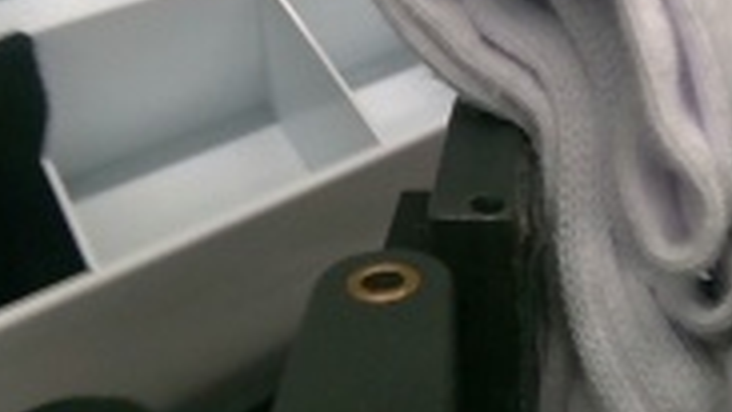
Tell me the distance from the camera to the surface at (702,50).
A) 73 mm
B) 286 mm
C) 145 mm
Answer: A) 73 mm
How far does the surface at (114,346) lie from the point of view of this shot?
A) 325 mm
B) 629 mm
C) 1218 mm
D) 168 mm
Answer: D) 168 mm
Please determine how far apart the surface at (654,50) and the surface at (334,58) are.
A) 123 mm
B) 48 mm
C) 196 mm
D) 77 mm
Answer: C) 196 mm
What distance is the surface at (654,50) from the camera at?
A) 36 mm
B) 71 mm
Answer: B) 71 mm
How much further from the lens than the surface at (286,274) is the surface at (334,58)?
A) 198 mm
B) 79 mm
C) 125 mm
D) 50 mm
Answer: B) 79 mm
How far is the surface at (606,354) from where the picture was taken?
A) 78 mm
B) 159 mm
C) 326 mm
D) 38 mm
Answer: A) 78 mm
What is the depth value of the surface at (554,2)?
A) 55 mm
B) 78 mm
Answer: B) 78 mm
